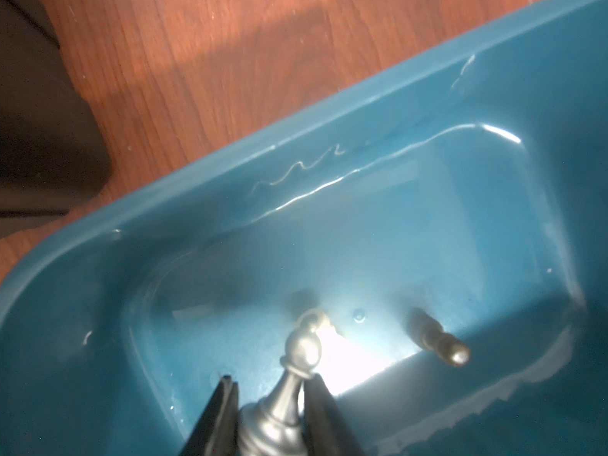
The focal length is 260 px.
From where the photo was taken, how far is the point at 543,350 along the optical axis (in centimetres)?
15.6

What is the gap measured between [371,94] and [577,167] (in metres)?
0.118

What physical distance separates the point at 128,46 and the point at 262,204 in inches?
3.92

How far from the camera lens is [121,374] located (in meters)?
0.109

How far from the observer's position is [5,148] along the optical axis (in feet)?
0.203

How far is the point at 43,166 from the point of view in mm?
75

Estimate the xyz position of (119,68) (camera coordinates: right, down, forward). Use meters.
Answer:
(-0.092, -0.075, 0.120)

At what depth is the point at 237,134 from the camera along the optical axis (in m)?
0.129

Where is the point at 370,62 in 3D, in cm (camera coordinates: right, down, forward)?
(3.3, -7.8, 13.7)

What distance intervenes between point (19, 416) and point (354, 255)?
0.457 feet

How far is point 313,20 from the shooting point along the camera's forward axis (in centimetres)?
13.3

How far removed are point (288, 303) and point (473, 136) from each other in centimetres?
12.5

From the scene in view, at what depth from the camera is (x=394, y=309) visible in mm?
145

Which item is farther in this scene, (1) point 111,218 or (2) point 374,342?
(2) point 374,342

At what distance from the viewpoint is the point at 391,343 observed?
0.475ft

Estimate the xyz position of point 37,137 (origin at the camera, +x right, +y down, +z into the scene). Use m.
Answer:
(-0.084, -0.027, 0.072)

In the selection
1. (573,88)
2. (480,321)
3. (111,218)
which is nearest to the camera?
(111,218)

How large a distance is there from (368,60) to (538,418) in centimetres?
19.0

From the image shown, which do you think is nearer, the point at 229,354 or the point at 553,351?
the point at 229,354

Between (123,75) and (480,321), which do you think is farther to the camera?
(480,321)

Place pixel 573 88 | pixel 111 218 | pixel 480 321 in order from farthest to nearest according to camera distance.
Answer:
pixel 480 321
pixel 573 88
pixel 111 218

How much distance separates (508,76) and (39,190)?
0.169 m

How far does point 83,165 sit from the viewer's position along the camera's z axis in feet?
0.310
